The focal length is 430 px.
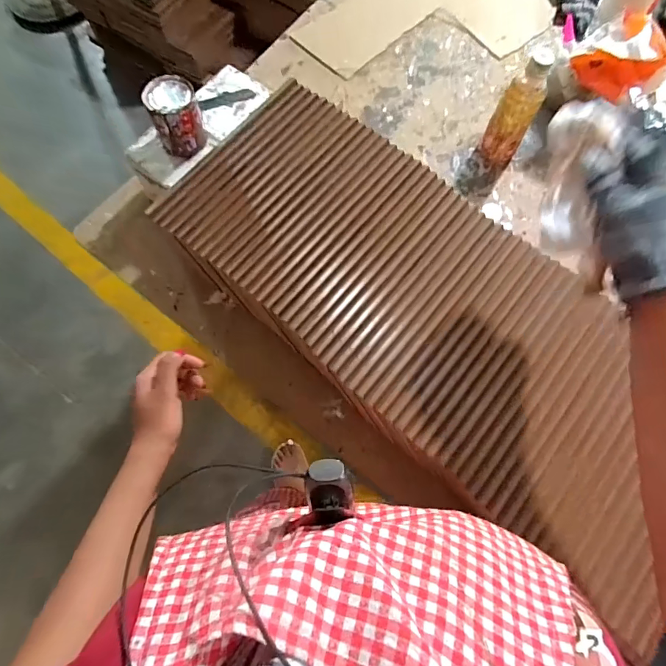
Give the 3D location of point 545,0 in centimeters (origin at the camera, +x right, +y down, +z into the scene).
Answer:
(42.0, -65.7, 84.8)

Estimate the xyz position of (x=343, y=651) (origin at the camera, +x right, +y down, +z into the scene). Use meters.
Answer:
(0.004, 0.134, 0.181)

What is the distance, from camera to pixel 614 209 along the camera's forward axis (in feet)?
1.127

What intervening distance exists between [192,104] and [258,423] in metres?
1.038

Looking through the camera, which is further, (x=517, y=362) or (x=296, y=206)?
(x=296, y=206)

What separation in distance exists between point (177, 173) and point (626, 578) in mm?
715

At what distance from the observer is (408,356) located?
1.683 ft

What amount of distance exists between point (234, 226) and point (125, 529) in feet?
1.216

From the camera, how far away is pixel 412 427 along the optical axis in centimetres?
47.5

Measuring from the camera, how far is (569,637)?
204mm

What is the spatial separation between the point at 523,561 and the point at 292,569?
0.453 feet

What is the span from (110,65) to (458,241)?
6.816 ft

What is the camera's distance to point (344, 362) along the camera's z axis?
0.502 meters

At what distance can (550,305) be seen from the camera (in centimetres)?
52.5

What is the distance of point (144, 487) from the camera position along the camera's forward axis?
1.380ft

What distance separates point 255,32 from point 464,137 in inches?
53.06

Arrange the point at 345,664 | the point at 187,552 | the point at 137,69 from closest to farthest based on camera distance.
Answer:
1. the point at 345,664
2. the point at 187,552
3. the point at 137,69

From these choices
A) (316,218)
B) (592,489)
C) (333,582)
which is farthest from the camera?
(316,218)

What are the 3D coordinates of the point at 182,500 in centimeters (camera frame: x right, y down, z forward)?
(-55.3, 61.8, 158.0)

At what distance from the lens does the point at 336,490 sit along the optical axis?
0.233 meters

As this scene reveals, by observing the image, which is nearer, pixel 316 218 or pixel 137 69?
pixel 316 218

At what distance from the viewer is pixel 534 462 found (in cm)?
47.0
